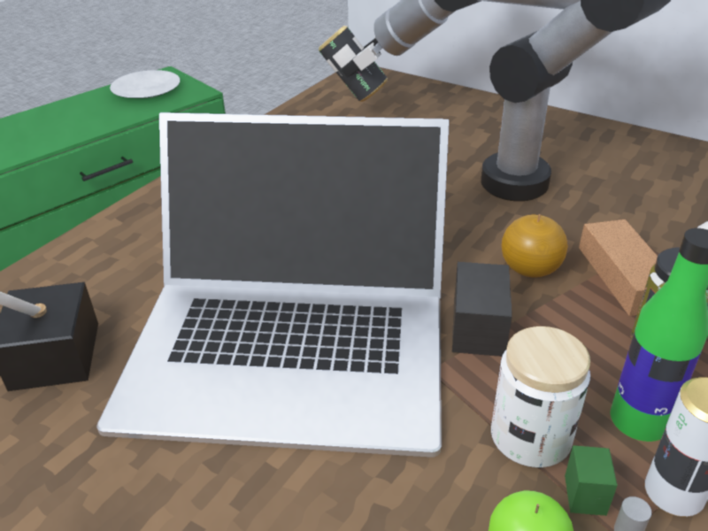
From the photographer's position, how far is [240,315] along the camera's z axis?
85.1 cm

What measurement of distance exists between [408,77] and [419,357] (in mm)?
835

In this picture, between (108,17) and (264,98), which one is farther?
(108,17)

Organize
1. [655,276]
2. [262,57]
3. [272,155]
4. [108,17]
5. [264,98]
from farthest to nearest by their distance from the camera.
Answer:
[108,17] > [262,57] > [264,98] > [272,155] > [655,276]

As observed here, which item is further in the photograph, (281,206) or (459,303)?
(281,206)

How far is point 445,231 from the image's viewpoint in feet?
3.305

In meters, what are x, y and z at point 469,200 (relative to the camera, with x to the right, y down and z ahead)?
(0.178, -0.100, 1.072)

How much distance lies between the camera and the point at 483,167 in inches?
42.79

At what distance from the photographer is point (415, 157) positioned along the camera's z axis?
2.768 ft

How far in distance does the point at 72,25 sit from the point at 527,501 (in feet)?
14.532

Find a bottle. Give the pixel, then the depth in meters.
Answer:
(665,344), 0.627 meters

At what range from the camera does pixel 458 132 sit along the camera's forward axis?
1.254m

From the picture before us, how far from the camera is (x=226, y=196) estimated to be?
2.865 ft

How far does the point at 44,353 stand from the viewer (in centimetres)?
75.0

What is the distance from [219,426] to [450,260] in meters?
0.398

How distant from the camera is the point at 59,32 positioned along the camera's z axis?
4.141 meters

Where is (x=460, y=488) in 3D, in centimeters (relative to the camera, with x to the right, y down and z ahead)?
(10.2, 21.3, 66.6)

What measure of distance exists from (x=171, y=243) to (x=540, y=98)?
54.9cm

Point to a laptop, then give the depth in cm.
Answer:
[285,324], 83.6 cm
